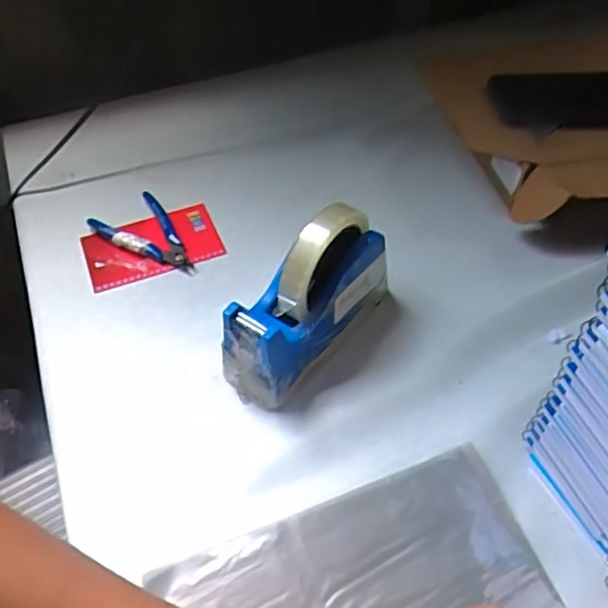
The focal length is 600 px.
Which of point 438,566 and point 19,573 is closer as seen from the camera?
point 19,573

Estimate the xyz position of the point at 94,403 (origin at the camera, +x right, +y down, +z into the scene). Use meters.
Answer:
(-0.177, 0.084, 0.505)

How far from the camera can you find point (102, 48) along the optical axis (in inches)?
28.71

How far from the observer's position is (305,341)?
461 mm

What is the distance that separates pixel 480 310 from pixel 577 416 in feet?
0.542

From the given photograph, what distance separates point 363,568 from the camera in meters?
0.401

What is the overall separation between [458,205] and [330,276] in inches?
9.17

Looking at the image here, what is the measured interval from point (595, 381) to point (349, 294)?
7.63 inches

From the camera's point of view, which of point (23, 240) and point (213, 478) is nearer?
point (213, 478)

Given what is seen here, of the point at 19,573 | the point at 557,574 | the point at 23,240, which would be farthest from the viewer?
the point at 23,240

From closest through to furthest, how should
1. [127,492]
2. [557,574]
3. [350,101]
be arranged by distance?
1. [557,574]
2. [127,492]
3. [350,101]

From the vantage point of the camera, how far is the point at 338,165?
0.657 metres

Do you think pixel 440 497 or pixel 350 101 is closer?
pixel 440 497

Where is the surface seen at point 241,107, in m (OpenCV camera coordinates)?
(-0.075, -0.237, 0.717)

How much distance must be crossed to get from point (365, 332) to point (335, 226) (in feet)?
0.395

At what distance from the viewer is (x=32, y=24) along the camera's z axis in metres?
0.707

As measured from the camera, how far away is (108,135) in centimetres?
69.4

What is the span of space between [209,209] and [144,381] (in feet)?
0.677

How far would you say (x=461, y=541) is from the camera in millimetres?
409

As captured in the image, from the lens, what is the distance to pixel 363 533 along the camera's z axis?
1.354ft

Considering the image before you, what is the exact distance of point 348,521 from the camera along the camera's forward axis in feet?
1.371

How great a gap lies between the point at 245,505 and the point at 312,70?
1.942 ft

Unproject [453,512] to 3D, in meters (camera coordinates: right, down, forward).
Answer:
(0.106, 0.147, 0.421)
